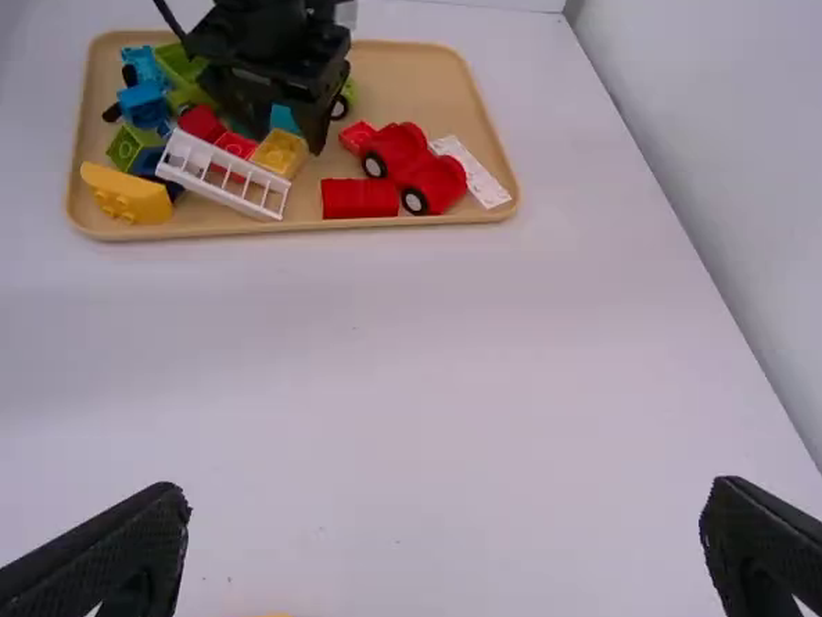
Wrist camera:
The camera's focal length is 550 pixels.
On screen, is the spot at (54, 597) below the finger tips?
Yes.
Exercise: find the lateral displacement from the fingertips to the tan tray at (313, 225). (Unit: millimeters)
Just about 111 millimetres left.
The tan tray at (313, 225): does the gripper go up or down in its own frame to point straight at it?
You'd move down.
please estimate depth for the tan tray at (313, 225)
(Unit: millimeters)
448 millimetres, roughly.
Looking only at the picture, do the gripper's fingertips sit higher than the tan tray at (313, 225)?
No.
